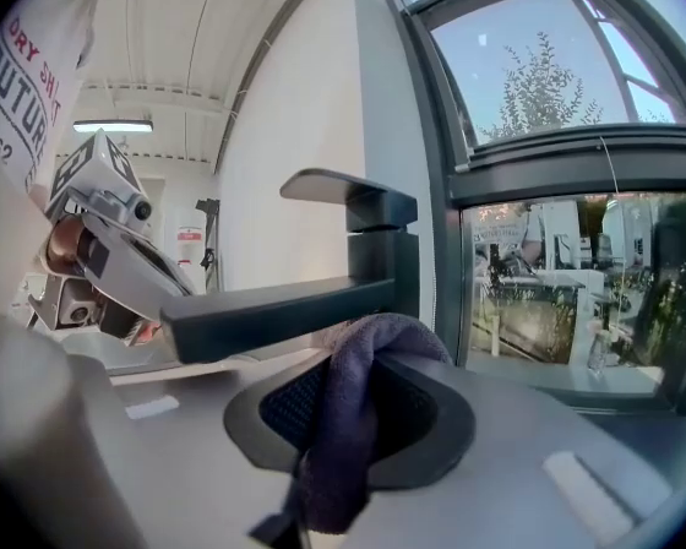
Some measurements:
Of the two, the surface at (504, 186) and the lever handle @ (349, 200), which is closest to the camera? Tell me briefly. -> The lever handle @ (349, 200) sits closer.
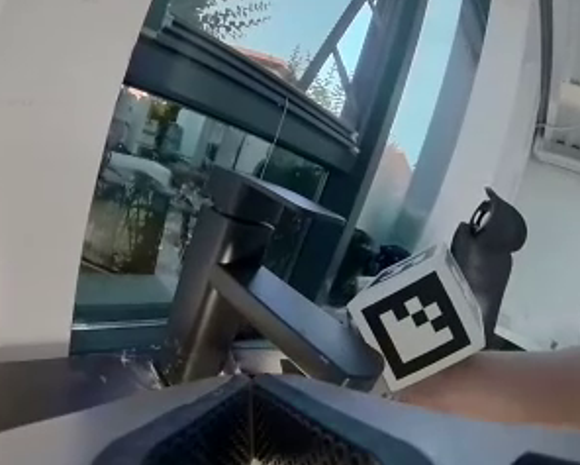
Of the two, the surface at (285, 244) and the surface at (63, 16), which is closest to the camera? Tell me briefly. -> The surface at (63, 16) sits closer.
